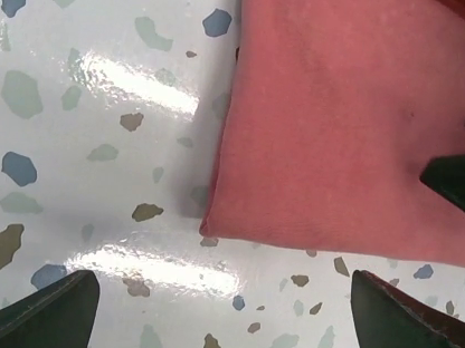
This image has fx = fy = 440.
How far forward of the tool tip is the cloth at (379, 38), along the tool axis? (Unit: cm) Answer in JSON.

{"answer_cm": 15.2}

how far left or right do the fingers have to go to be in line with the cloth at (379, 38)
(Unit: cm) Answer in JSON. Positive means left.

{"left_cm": -8.4}

